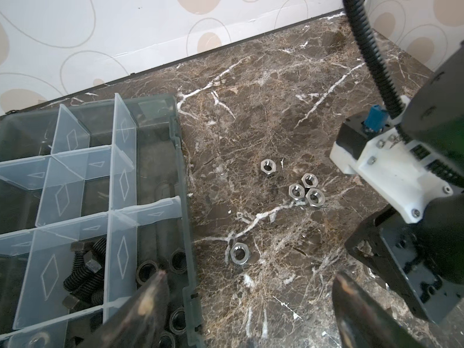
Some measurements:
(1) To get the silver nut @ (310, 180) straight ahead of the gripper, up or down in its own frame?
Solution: Down
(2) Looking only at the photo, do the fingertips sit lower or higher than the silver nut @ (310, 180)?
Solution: Lower
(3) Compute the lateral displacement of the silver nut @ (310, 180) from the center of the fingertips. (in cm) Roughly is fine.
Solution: Right 9 cm
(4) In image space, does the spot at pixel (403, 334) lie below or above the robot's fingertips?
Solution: Below
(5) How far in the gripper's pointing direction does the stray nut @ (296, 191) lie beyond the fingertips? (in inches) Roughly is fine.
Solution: About 7 in
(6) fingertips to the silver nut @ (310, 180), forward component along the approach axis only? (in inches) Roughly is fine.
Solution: About 7 in
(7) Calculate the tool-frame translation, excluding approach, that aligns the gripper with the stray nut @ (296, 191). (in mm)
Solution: Right 65 mm and down 55 mm
